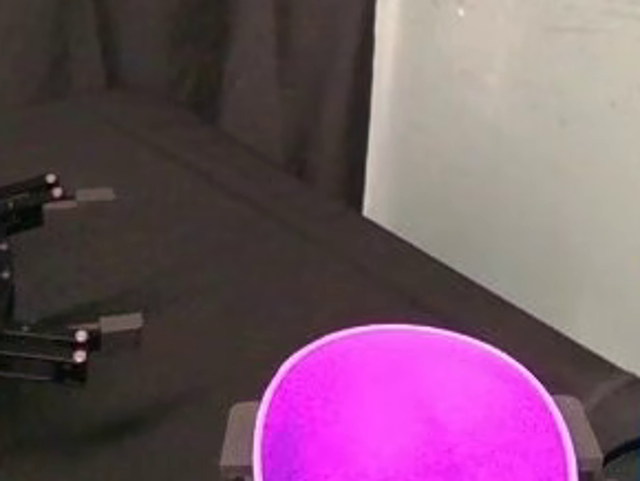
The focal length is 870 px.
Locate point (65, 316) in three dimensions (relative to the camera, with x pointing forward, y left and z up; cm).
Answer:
(55.7, 16.0, -4.7)

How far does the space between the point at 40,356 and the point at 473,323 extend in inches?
11.09

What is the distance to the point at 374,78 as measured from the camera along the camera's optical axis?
1032 millimetres

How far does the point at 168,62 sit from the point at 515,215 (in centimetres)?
40.8

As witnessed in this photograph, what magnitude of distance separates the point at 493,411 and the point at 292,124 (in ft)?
2.790

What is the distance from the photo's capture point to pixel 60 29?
2.723 ft

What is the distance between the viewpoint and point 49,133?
792mm

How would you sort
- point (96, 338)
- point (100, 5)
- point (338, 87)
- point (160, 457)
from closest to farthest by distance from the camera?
point (96, 338) → point (160, 457) → point (100, 5) → point (338, 87)

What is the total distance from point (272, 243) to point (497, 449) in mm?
475

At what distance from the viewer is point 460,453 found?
0.558 feet

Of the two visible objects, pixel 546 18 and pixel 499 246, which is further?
pixel 499 246

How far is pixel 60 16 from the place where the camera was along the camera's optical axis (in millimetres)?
823

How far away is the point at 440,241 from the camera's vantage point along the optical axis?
3.471 feet

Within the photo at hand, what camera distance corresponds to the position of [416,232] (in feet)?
3.573

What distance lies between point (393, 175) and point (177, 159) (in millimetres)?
399

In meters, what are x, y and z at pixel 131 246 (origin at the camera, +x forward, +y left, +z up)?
(0.628, 0.134, -0.003)

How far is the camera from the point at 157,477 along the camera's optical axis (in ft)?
1.455

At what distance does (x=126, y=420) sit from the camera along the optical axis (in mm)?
478

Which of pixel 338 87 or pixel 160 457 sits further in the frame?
pixel 338 87

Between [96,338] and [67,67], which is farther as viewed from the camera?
[67,67]

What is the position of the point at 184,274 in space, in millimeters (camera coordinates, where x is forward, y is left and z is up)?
(598, 92, -22)

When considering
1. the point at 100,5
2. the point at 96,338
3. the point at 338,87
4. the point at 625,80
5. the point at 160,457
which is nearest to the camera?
the point at 96,338

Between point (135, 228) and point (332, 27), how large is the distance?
0.398 metres
